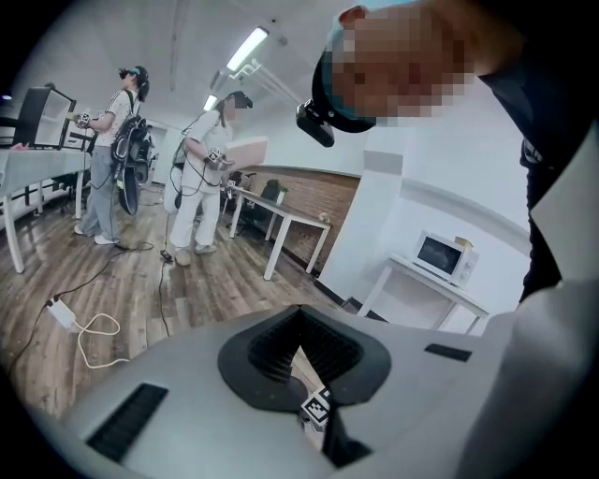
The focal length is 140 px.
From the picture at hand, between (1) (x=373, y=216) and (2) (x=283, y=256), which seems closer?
(1) (x=373, y=216)

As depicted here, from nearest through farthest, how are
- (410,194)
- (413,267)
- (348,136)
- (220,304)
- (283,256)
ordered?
(413,267) → (220,304) → (410,194) → (348,136) → (283,256)

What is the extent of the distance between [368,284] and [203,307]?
1.540m

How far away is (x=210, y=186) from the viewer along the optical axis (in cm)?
108.3

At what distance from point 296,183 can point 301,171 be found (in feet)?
0.747

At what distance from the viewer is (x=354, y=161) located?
1526 millimetres

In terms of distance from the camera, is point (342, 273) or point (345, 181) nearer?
point (342, 273)

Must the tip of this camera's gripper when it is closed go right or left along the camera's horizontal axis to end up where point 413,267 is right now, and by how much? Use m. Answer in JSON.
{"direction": "right", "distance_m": 0.723}

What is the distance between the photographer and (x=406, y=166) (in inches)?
43.11

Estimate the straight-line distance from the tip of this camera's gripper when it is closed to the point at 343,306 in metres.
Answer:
1.566

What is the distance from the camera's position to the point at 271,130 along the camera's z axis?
282.9cm

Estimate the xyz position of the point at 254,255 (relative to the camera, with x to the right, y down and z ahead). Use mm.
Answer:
(-598, 258, 1860)

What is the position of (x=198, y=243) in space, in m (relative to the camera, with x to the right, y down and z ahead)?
(-1.041, 0.071, 1.304)

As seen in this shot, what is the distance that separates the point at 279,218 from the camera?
8.363 feet

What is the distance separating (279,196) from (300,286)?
1320 mm

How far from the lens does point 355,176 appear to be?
5.048 feet

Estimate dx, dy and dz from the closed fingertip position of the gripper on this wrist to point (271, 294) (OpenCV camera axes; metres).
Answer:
(-0.251, 0.480, 1.134)

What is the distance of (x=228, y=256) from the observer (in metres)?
1.574

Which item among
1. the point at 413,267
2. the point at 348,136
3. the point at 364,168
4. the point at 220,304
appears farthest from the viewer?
the point at 348,136

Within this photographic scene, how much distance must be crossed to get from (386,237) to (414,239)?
0.924 feet

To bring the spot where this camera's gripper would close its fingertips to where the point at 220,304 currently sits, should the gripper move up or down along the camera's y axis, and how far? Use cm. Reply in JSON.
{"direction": "down", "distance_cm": 43.8}

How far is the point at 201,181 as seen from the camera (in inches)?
39.23

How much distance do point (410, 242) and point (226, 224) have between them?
2.943m

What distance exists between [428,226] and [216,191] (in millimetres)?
2024

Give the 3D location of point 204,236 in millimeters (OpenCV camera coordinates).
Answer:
(-955, -7, 1289)

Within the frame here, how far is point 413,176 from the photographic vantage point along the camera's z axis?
3.490 ft

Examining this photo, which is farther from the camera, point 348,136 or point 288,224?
point 348,136
